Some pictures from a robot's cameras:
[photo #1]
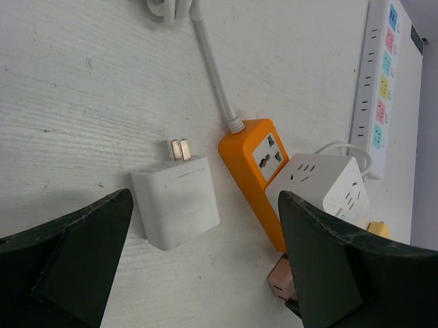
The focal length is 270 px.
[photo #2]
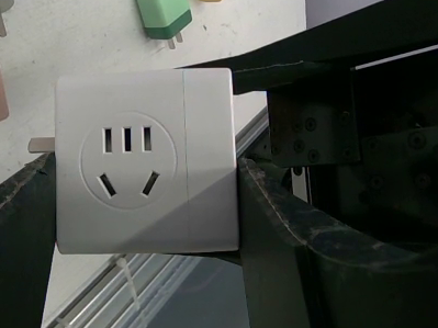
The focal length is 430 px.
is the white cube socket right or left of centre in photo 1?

right

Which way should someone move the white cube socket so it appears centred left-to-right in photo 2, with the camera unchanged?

right

